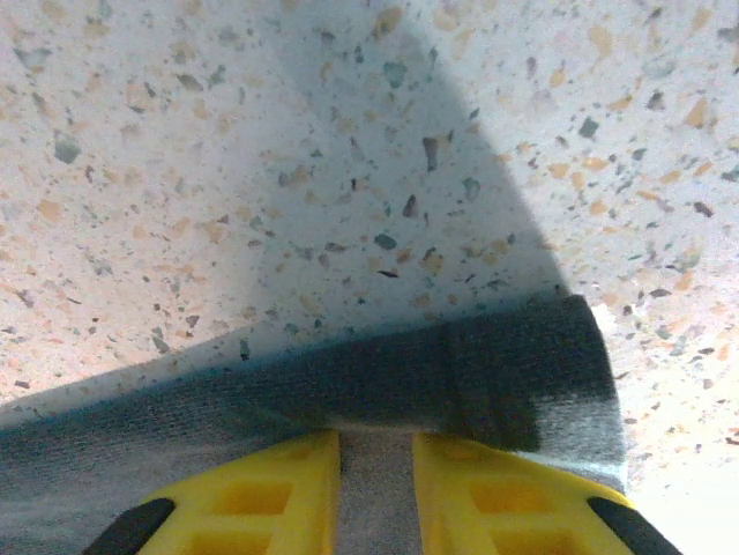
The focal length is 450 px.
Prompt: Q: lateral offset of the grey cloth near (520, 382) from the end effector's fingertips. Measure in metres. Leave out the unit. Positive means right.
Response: 0.023

